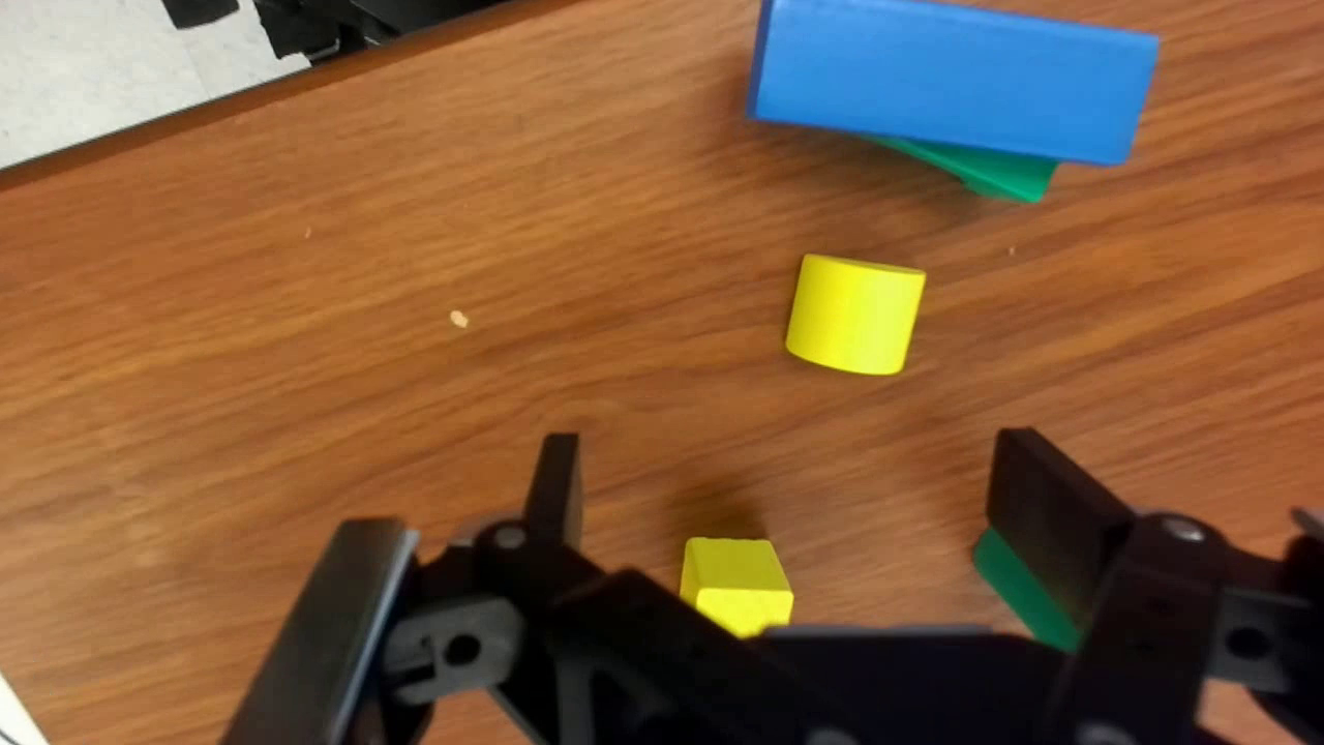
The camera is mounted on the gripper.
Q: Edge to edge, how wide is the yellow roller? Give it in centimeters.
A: ~3.4cm.
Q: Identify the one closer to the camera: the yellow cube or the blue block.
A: The blue block.
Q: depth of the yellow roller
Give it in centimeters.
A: ~20.8cm.
